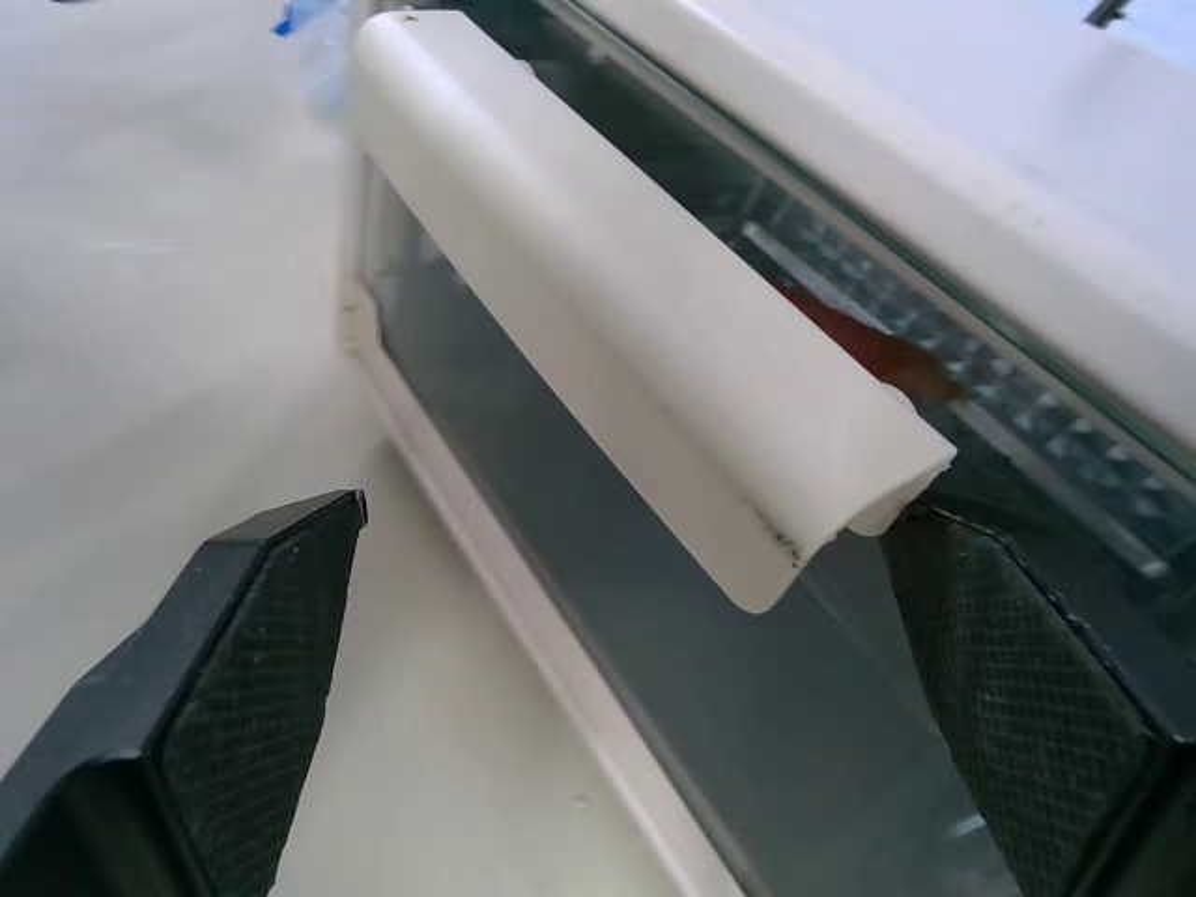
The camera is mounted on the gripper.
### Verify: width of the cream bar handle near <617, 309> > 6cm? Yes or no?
No.

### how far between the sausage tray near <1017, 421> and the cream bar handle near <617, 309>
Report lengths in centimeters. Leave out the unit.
5.1

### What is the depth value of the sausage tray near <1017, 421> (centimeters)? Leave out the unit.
9.1

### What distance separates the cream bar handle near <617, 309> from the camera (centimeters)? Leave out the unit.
9.2

